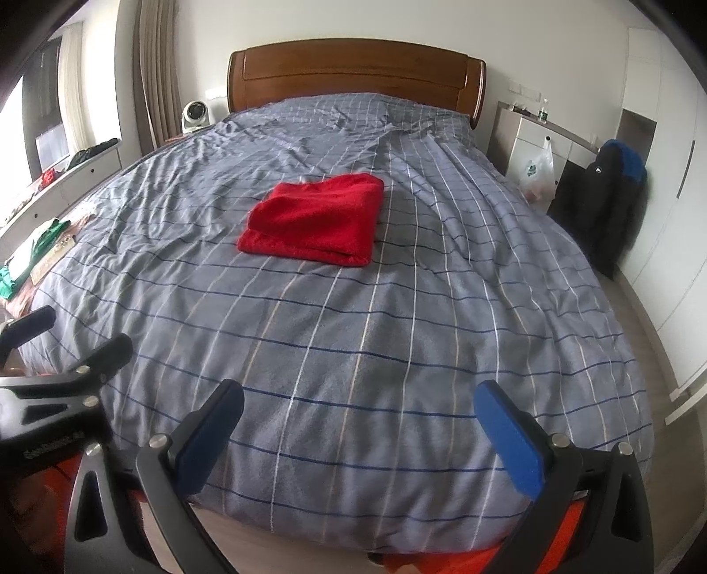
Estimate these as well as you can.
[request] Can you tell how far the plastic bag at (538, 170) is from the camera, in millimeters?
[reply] 1158 millimeters
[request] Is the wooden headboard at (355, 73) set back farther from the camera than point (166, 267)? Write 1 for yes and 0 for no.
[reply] 1
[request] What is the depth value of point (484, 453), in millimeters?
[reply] 197 millimeters
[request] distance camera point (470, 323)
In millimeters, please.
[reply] 288 millimeters
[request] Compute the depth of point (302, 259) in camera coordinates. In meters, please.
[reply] 0.34 meters
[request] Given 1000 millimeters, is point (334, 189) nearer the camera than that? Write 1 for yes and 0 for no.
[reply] 1
